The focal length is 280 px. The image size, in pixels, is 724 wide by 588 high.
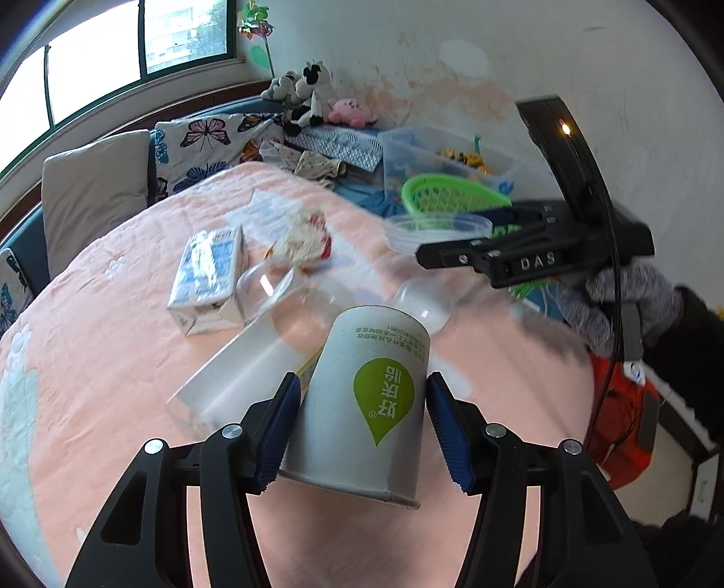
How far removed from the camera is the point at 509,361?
0.23 meters

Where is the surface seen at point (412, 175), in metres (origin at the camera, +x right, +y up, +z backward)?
(0.169, 0.430, -0.823)

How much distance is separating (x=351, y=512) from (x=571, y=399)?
0.22 meters

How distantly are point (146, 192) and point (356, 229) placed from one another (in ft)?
3.25

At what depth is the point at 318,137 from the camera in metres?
1.06

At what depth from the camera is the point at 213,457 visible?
61mm

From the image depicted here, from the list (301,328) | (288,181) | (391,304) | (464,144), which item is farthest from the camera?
(464,144)

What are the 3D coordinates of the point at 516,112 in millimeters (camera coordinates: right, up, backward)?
(532, 667, -668)

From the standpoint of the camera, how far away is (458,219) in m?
0.25

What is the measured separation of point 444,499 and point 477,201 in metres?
0.48

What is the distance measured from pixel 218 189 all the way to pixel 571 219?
0.50 metres

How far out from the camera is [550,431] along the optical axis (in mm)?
181

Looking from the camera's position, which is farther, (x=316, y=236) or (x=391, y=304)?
(x=391, y=304)

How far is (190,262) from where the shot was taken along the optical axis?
22.9cm

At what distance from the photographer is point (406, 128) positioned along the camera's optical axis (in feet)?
2.90

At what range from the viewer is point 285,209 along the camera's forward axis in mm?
364

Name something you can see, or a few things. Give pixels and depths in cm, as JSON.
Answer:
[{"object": "milk carton", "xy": [208, 280], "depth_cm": 21.3}, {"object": "paper cup", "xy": [366, 402], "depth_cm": 9.5}]

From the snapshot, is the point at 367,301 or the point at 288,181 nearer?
the point at 367,301
